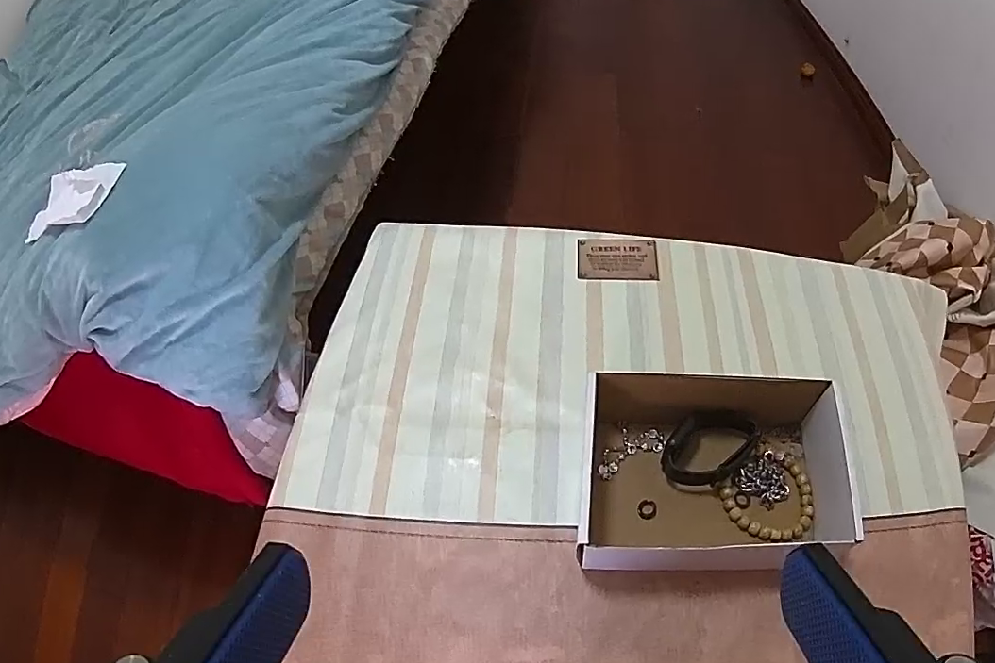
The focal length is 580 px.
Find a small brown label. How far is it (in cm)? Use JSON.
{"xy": [602, 259], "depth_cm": 53.4}
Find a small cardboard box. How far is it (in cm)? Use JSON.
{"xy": [691, 532], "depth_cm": 39.7}
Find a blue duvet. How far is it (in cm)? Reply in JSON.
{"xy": [219, 47], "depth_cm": 61.1}
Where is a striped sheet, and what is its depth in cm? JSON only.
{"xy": [466, 345], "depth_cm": 49.2}
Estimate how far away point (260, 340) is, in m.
0.47
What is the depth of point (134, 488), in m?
0.90
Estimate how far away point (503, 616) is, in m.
0.37
